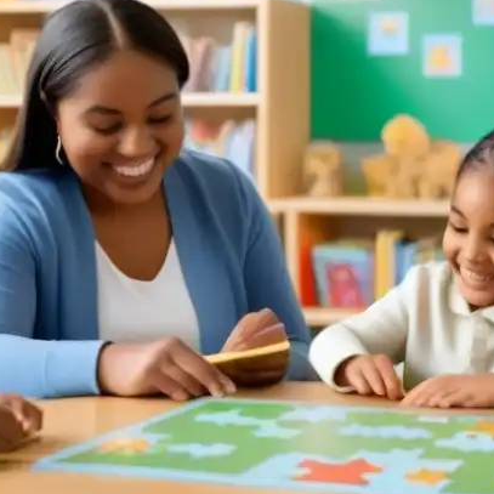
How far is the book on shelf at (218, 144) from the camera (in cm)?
427.3
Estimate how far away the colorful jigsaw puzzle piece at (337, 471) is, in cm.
121.3
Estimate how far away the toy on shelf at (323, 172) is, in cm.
431.2
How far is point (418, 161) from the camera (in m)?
4.27
